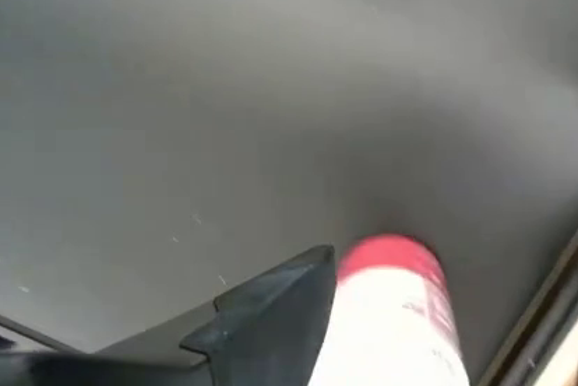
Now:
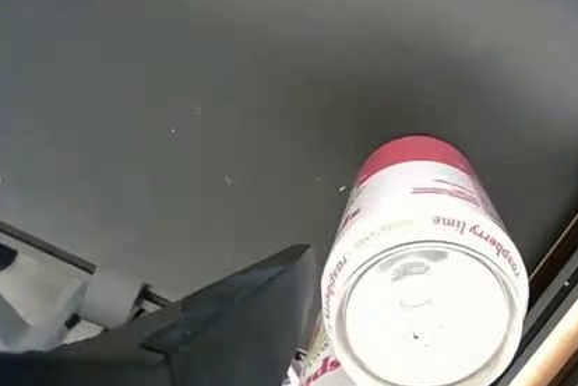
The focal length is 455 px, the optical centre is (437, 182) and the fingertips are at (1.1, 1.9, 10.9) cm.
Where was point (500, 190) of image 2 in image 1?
[468, 281]
